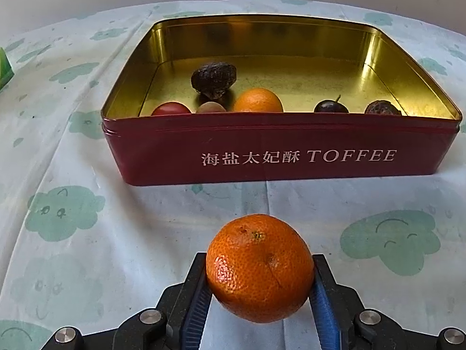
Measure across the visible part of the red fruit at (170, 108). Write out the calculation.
Real span ≈ 2.2 cm
Edges: (154, 109), (187, 107)
Span in pixels = √((187 - 154)² + (109 - 107)²) = 33 px
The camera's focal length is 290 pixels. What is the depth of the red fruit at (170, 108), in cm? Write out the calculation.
Depth = focal length × real span / span in pixels = 290 × 2.2 / 33 = 19.3 cm
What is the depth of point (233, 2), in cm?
43.8
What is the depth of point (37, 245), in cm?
14.2
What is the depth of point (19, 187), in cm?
16.9
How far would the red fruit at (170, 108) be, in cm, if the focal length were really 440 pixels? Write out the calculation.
Depth = focal length × real span / span in pixels = 440 × 2.2 / 33 = 29.3 cm
